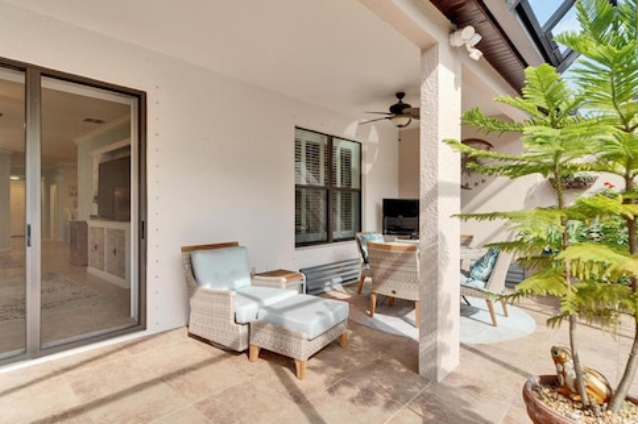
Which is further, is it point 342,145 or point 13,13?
point 342,145

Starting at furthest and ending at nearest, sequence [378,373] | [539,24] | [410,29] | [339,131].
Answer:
[339,131], [539,24], [378,373], [410,29]

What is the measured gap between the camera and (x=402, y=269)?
3847 millimetres

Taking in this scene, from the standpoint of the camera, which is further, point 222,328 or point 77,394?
point 222,328

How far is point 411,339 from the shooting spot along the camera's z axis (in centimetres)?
348

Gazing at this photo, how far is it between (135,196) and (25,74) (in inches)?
54.2

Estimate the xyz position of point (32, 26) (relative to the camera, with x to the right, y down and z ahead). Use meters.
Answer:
(-2.37, -1.53, 2.59)

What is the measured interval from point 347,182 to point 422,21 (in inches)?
160

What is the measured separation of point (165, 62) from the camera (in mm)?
3420

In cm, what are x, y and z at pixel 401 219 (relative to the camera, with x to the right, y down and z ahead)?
(154, 11, 663)

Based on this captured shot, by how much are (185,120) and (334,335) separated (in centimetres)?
268

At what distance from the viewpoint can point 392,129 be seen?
23.2 ft

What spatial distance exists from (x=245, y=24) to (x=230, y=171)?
1799 mm

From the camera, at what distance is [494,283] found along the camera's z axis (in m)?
3.77

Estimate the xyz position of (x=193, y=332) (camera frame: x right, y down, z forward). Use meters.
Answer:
(-1.22, 1.15, 3.31)

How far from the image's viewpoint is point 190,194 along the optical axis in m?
3.73

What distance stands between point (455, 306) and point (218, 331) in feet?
6.59

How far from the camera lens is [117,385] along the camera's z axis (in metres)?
2.49

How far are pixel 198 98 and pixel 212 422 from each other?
3116 mm

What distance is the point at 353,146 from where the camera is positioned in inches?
251

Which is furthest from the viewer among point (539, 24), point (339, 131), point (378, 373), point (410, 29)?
point (339, 131)

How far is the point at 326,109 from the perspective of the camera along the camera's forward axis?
5577mm

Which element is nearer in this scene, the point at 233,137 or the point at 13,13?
the point at 13,13
